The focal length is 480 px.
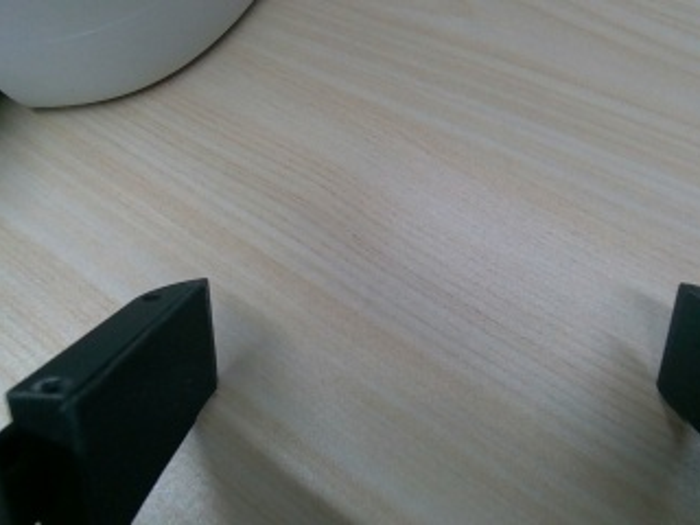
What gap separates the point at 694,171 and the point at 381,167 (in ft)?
0.274

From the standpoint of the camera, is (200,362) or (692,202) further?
(692,202)

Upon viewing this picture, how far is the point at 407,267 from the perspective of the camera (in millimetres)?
113

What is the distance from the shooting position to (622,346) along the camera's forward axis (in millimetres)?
100

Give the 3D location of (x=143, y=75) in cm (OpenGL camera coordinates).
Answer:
(-5.8, 5.3, -13.8)

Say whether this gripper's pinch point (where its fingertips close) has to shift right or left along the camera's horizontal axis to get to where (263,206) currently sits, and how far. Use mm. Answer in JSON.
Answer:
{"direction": "left", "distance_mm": 40}

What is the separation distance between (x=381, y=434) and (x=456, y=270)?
0.041 m

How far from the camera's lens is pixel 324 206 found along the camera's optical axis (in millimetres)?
122

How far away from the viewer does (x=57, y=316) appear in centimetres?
11.4

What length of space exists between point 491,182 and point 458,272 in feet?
0.092

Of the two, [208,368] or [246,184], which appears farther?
[246,184]

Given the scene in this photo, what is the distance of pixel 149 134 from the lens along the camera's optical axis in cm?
13.7

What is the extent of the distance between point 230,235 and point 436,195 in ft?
0.172

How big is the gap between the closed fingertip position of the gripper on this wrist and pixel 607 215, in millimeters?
51

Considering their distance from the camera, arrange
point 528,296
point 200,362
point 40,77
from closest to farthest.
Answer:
point 200,362
point 528,296
point 40,77

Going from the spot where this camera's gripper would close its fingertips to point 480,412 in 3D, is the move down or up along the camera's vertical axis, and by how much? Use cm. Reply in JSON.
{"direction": "down", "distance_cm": 2.5}

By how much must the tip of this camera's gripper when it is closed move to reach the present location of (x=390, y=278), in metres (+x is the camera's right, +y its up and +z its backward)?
(-0.008, 0.003, 0.000)

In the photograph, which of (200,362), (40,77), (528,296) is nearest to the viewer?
(200,362)

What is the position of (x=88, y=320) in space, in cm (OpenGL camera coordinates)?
(-5.9, -1.3, -11.3)

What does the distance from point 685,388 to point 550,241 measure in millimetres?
47

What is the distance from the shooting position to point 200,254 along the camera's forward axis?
0.118 meters

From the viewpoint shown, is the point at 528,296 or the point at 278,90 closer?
the point at 528,296

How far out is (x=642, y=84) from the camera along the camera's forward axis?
13.4 centimetres

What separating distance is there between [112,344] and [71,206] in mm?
78

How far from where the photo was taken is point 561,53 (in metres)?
0.141

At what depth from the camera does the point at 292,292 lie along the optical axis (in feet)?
0.368

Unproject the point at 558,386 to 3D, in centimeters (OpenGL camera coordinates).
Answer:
(4.5, -2.6, -9.8)
